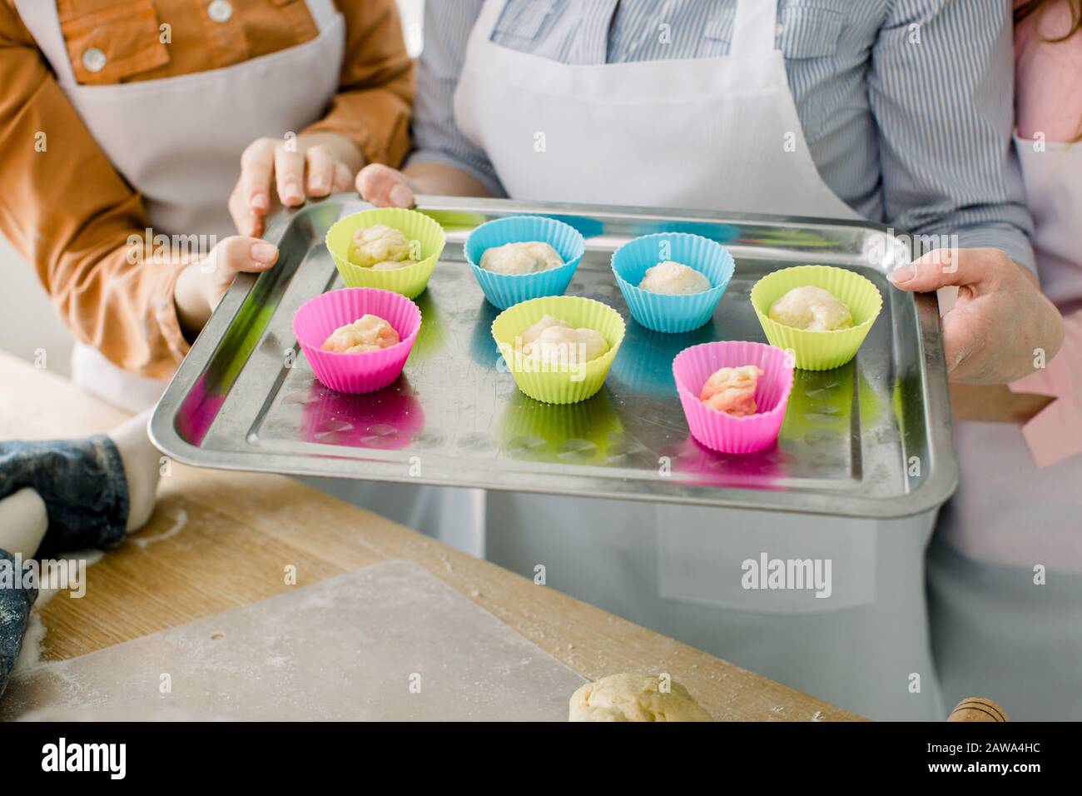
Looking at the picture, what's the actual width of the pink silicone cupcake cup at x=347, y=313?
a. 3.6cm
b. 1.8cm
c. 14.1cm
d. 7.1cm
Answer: d
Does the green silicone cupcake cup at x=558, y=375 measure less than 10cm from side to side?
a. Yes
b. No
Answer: a
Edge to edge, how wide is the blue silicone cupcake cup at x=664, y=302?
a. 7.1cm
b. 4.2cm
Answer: a
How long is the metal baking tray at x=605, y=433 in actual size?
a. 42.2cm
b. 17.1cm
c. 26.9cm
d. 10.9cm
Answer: a
